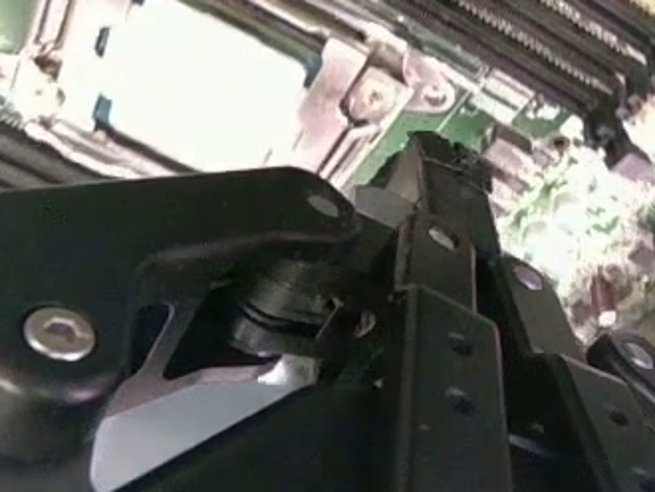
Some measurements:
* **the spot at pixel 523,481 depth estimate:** 3.4 in
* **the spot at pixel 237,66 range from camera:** 7.0 in
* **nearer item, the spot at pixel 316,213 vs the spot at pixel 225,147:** The spot at pixel 316,213
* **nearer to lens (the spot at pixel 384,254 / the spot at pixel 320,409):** The spot at pixel 320,409
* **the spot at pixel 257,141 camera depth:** 7.5 in
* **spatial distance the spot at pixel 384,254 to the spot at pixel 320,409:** 1.6 in
